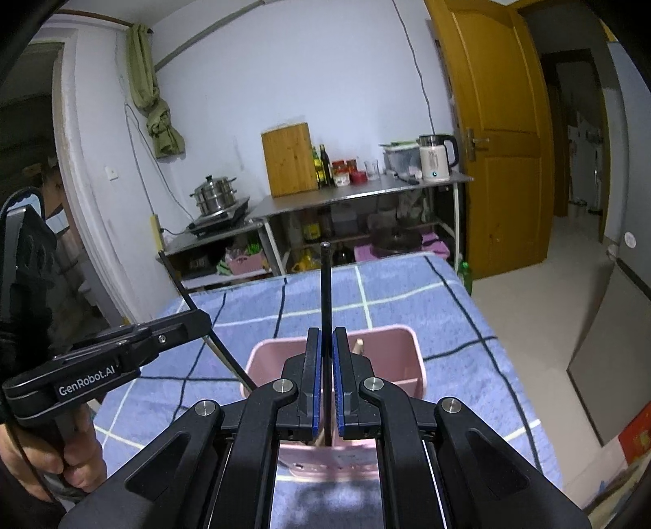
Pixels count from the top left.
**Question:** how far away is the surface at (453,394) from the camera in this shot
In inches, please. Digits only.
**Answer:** 10.1

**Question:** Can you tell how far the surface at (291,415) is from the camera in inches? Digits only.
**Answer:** 2.7

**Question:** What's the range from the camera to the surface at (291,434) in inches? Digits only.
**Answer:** 2.5

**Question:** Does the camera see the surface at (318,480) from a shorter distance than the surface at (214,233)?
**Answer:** yes

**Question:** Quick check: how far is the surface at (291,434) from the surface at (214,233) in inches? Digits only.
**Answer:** 52.6

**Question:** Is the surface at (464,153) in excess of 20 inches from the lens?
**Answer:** yes

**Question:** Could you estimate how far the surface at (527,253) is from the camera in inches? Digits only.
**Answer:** 53.7

